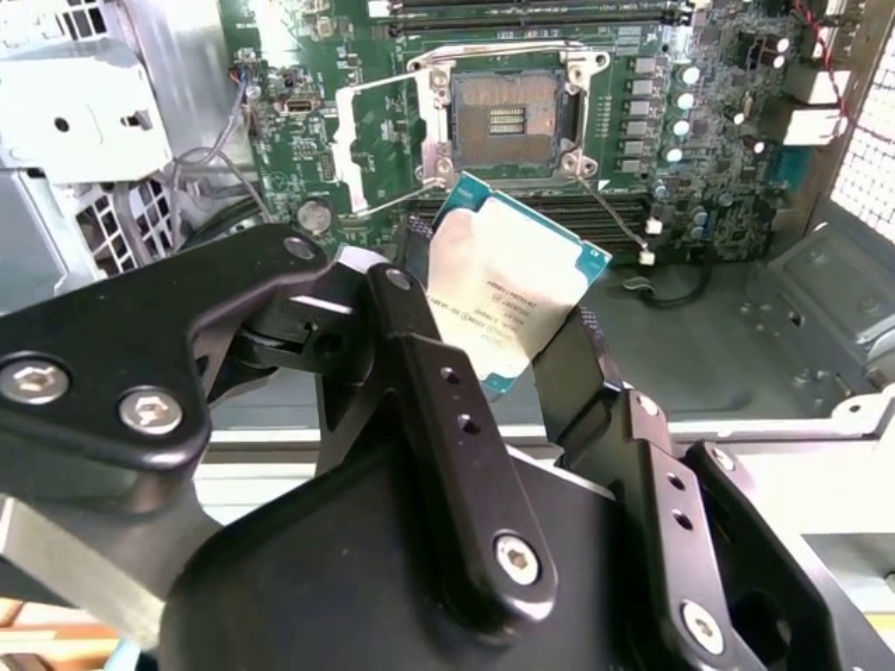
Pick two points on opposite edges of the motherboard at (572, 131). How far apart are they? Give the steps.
Physical span ≈ 30.2 cm
Edges: (249, 131), (838, 131)
Span in pixels = 838 - 249 = 589 px
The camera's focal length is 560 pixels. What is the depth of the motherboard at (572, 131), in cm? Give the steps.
Distance from the camera = focal length × physical span / span in pixels = 560 × 30.2 / 589 = 28.7 cm
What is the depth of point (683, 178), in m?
0.315
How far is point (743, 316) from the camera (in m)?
0.300
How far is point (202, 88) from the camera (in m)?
0.306
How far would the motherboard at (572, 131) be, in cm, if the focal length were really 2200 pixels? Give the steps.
Distance from the camera = focal length × physical span / span in pixels = 2200 × 30.2 / 589 = 112.8 cm
